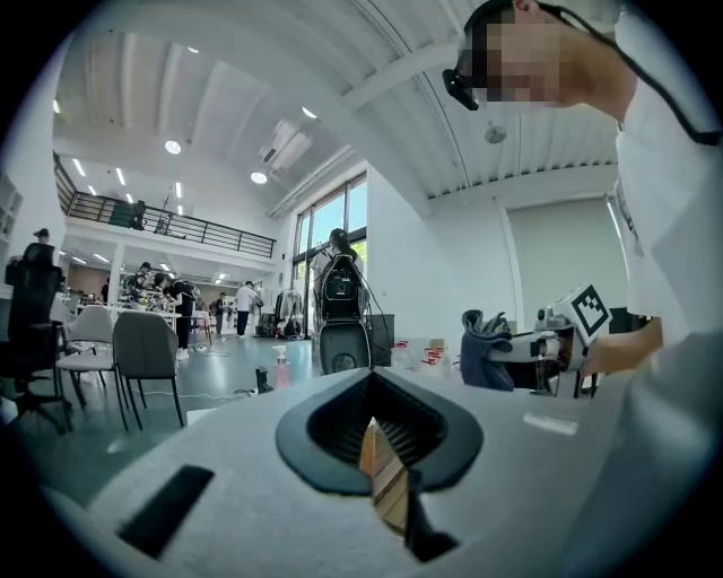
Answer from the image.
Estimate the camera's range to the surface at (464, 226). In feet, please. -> Close to 7 feet.
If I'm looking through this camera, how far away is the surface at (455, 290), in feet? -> Around 7 feet.
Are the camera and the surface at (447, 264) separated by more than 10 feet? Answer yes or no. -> No.
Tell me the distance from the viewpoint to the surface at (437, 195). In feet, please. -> Estimated at 8 feet.
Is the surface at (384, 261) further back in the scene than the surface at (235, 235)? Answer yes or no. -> No.
